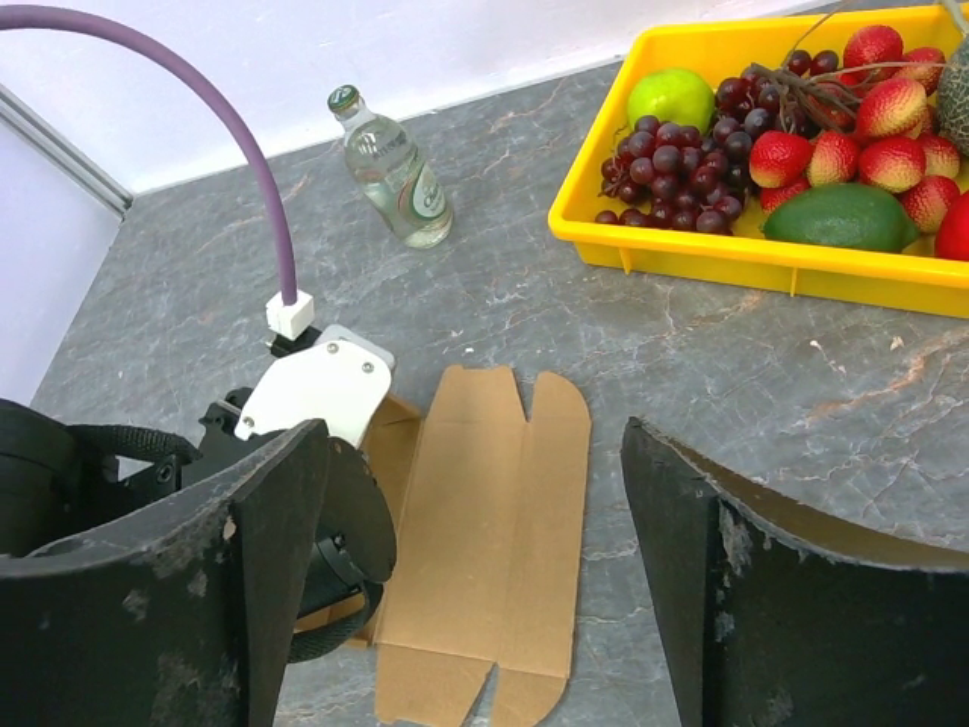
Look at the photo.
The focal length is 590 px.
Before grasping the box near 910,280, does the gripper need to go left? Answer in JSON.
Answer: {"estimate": false}
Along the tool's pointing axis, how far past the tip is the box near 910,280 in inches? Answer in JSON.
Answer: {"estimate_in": 7.1}
